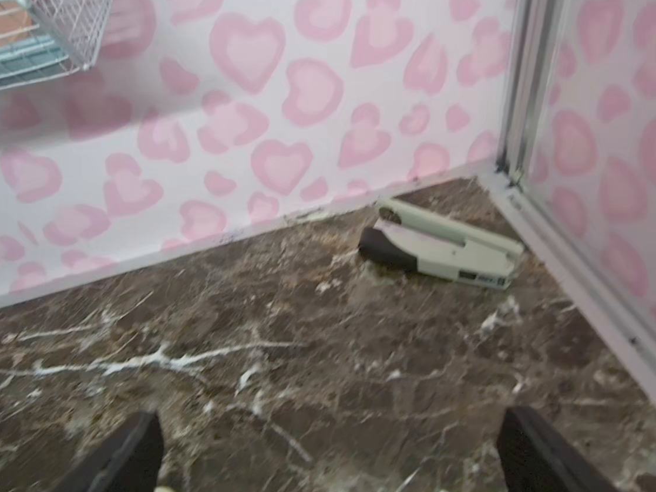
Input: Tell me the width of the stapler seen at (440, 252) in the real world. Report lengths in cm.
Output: It's about 5.7 cm across.
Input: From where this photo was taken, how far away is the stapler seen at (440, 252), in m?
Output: About 0.379 m from the camera.
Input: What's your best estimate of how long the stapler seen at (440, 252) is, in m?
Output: I'd put the stapler seen at (440, 252) at 0.143 m.
